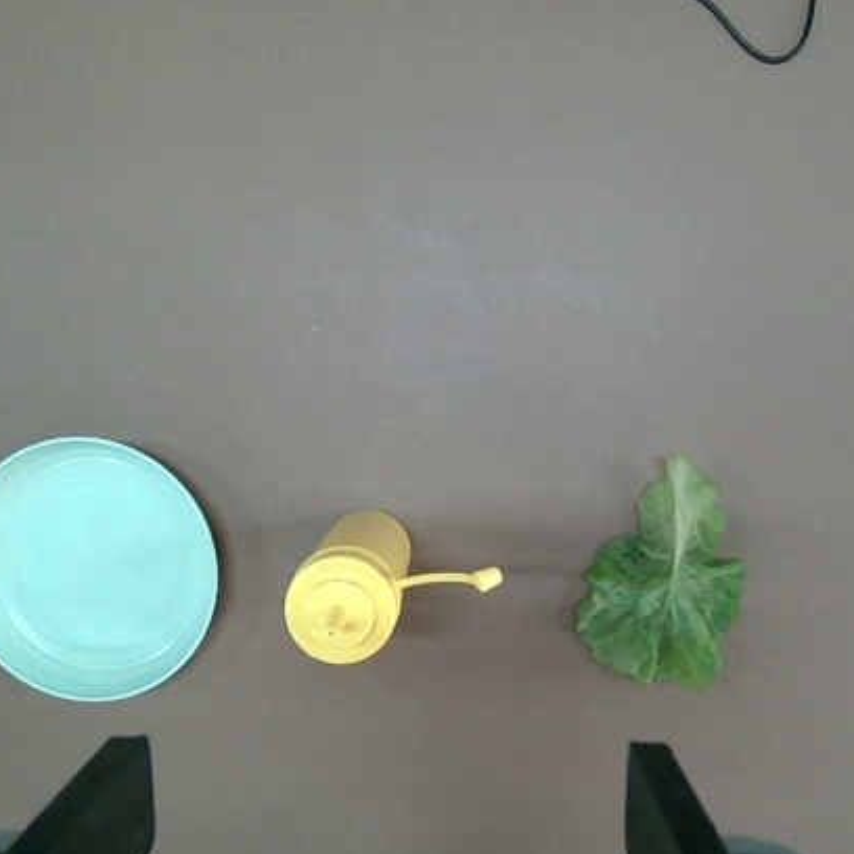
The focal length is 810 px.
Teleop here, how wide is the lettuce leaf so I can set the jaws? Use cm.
Around 11.0 cm
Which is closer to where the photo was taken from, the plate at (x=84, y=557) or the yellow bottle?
The yellow bottle
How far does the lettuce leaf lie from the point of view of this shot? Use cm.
Around 58.7 cm
